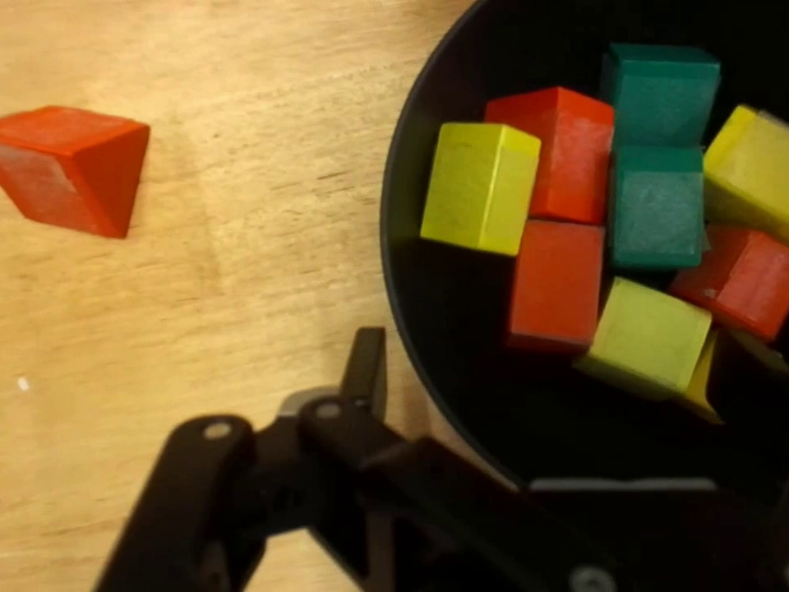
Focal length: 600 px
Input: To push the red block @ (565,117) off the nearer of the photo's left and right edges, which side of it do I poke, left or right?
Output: left
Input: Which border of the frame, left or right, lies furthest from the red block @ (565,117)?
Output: left
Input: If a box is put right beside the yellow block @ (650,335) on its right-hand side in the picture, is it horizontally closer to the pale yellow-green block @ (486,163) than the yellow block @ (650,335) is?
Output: no
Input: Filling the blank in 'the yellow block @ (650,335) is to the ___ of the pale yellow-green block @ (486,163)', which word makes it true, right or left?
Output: right
